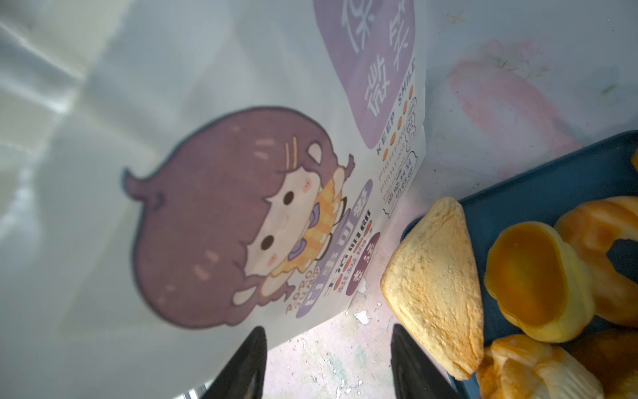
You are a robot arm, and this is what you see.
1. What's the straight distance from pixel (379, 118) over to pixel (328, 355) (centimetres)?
About 25.3 cm apart.
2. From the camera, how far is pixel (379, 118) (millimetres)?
Around 135 mm.
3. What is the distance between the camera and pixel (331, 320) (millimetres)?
Around 276 mm.
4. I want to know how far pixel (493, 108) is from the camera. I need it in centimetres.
It's roughly 27.0 cm from the lens.
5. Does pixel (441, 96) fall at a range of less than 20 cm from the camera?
No
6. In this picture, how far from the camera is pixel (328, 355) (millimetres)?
It's roughly 268 mm from the lens.
